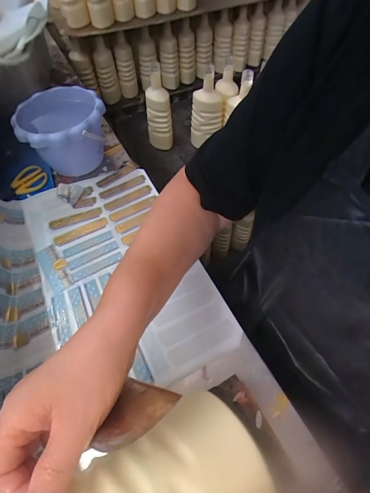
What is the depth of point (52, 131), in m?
0.483
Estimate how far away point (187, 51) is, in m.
1.244
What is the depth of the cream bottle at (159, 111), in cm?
94.4
